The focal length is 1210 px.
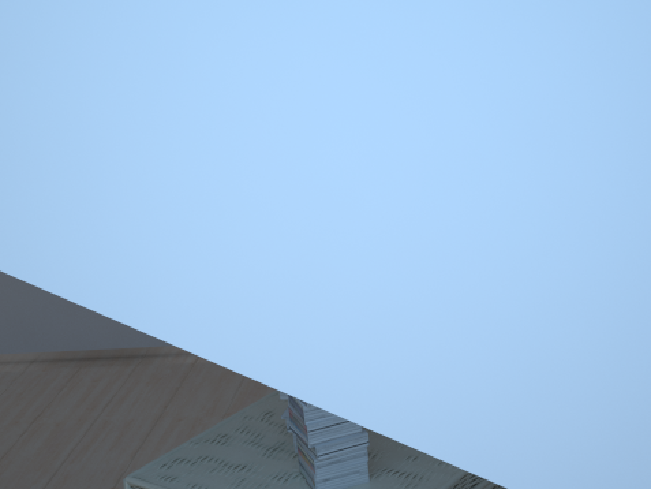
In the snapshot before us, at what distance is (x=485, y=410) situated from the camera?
406mm

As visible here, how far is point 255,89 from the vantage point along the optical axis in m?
0.38

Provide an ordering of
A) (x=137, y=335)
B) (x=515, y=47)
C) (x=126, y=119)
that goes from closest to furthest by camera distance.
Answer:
(x=515, y=47) → (x=126, y=119) → (x=137, y=335)

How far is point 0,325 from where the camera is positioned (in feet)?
17.2

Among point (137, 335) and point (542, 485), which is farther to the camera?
point (137, 335)

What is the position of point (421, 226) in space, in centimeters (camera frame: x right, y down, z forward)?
(3, -1, 39)

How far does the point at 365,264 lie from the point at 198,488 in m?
2.55

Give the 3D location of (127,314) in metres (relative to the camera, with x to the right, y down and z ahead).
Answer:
(-0.07, 0.02, 0.41)

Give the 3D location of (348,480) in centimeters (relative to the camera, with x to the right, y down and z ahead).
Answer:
(5, 54, 278)

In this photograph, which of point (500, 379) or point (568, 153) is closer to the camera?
point (568, 153)

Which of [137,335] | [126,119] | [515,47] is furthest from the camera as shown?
[137,335]

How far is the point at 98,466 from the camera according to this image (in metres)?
4.21

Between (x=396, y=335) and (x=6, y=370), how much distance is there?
5.02 meters

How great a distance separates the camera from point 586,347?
0.39 meters

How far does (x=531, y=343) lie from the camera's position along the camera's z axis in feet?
1.30

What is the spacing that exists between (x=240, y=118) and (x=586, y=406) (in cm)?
15

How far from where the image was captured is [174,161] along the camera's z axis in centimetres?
40

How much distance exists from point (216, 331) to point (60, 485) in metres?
3.86

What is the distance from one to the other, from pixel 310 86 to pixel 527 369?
0.12 m

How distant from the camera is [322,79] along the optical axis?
381mm

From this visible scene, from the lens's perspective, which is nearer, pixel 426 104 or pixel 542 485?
pixel 426 104

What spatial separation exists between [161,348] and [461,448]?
15.9 feet

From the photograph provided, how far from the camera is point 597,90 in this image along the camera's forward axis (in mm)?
369
